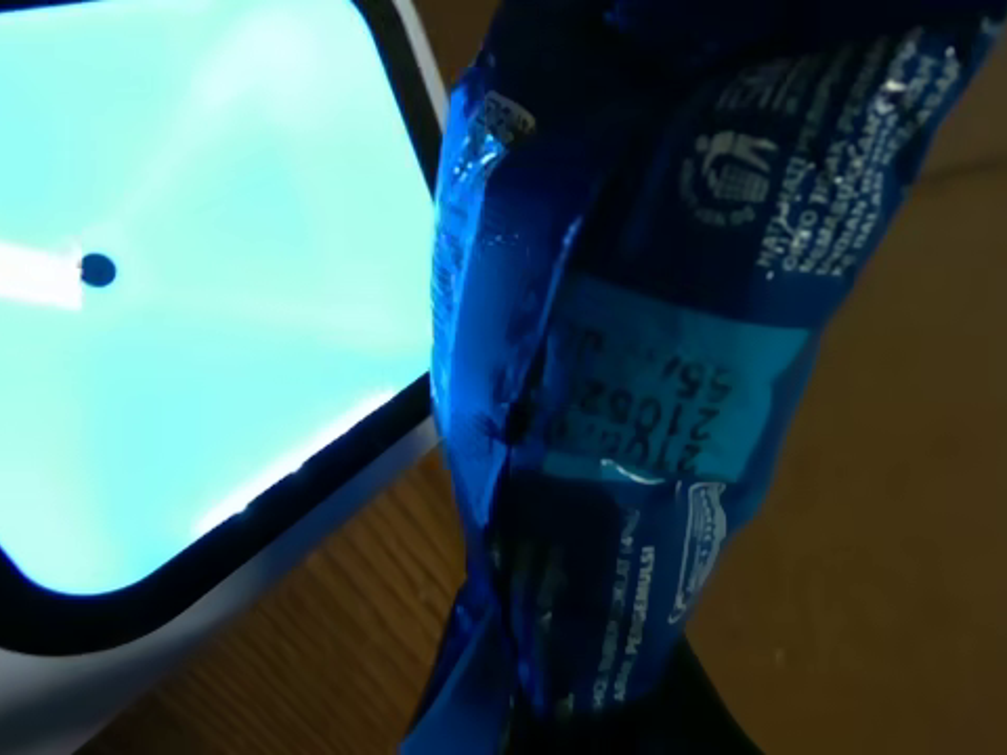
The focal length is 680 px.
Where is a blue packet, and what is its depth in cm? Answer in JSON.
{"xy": [691, 135], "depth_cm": 5.8}
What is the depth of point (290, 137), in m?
0.089
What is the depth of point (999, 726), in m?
0.269
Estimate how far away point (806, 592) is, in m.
0.255
